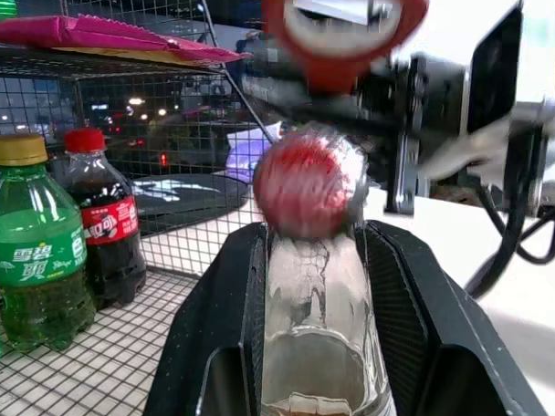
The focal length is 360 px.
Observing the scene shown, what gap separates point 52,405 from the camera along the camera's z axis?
22.8 centimetres

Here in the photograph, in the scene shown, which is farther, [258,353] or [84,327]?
[84,327]

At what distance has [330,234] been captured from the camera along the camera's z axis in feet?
0.280

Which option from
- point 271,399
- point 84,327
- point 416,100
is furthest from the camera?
point 84,327

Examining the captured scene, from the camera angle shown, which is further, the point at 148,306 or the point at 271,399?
the point at 148,306

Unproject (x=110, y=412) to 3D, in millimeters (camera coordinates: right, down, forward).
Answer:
(-103, 128, 222)

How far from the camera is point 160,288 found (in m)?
0.367

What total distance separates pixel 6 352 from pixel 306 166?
30.6 cm

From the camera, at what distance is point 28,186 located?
0.248 meters

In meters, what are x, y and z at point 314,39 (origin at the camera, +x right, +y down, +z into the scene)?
(0.011, -0.050, 0.107)

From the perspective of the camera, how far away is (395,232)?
8.6 centimetres

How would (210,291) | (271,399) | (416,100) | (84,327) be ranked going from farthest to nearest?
1. (84,327)
2. (416,100)
3. (271,399)
4. (210,291)

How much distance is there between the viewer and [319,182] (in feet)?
0.272

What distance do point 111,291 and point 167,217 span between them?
0.198 metres

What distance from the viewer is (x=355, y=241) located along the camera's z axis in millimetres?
87

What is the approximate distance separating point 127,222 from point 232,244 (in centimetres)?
27.4

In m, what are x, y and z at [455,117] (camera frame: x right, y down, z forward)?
(0.079, -0.040, 0.158)

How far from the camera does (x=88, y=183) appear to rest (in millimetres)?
300

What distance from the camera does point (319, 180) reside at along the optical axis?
0.272 feet

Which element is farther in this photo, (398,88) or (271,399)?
(398,88)

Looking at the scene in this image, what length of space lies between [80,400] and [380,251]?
24.1 cm

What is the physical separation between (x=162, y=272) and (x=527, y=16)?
0.384 meters

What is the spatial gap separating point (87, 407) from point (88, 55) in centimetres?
21.2
